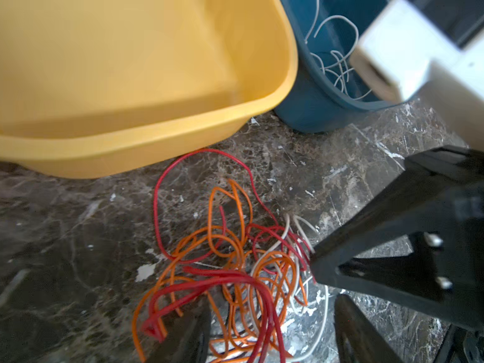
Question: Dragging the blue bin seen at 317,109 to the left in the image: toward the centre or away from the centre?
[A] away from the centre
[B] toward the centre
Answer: B

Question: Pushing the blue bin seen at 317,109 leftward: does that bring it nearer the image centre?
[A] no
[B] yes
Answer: B

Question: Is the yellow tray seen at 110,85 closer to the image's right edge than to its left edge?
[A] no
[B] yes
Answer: A

